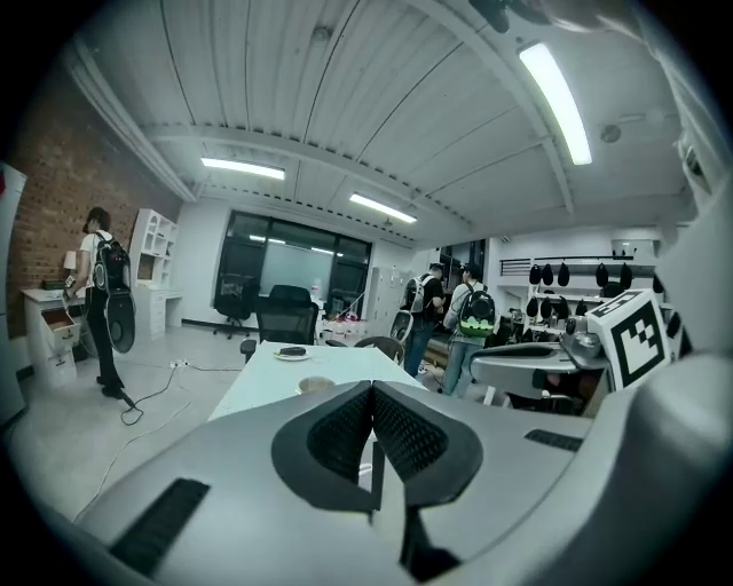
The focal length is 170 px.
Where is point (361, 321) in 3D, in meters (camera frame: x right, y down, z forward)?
(-0.181, 0.622, 4.097)

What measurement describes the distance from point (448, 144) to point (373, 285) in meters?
3.08

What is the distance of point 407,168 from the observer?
2002 millimetres

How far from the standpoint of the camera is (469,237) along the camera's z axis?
3257 mm

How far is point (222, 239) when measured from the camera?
9.490ft

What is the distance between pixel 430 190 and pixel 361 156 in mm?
1166

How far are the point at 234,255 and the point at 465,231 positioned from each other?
4865 mm

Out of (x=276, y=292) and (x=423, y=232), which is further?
(x=423, y=232)

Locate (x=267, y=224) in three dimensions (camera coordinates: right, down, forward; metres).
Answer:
(-2.308, -1.604, 3.454)

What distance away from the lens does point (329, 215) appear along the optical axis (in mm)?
3676

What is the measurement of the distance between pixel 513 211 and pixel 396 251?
284.4 cm

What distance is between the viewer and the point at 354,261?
4.38 meters

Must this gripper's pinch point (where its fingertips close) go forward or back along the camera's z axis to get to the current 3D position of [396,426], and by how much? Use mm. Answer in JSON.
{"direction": "back", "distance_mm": 33}

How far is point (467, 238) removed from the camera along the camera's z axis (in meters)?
3.33

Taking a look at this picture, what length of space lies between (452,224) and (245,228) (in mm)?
4349

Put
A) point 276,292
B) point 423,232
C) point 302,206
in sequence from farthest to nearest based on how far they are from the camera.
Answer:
point 423,232 > point 302,206 > point 276,292

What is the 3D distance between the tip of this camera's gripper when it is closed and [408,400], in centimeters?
3.2

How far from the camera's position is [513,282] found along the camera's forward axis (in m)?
5.66

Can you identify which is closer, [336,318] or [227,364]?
[227,364]

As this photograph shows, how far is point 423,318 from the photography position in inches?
82.59

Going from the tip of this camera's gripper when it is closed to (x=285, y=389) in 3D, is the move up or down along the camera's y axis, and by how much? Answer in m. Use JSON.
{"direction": "down", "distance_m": 0.257}

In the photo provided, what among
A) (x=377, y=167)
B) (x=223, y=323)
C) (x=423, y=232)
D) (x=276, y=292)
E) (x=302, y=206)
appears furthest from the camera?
(x=423, y=232)

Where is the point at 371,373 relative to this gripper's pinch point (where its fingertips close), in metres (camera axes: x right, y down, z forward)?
(0.004, 0.298, 0.622)

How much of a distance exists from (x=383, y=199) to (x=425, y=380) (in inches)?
122.68

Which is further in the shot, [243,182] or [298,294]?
[243,182]

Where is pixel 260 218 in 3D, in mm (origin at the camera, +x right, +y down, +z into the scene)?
(-2466, -1762, 3378)

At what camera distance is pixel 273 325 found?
121.5 cm
